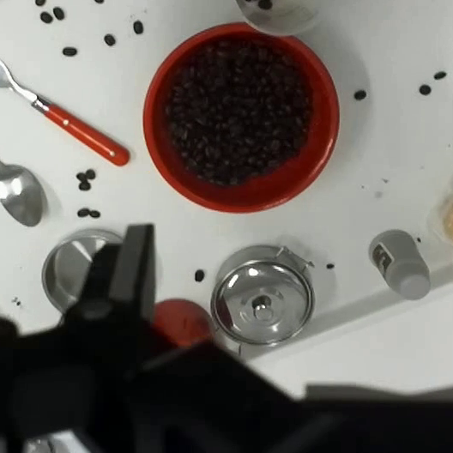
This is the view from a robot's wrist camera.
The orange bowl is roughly 6.3 inches across.
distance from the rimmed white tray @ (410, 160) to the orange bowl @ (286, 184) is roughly 5.0 inches
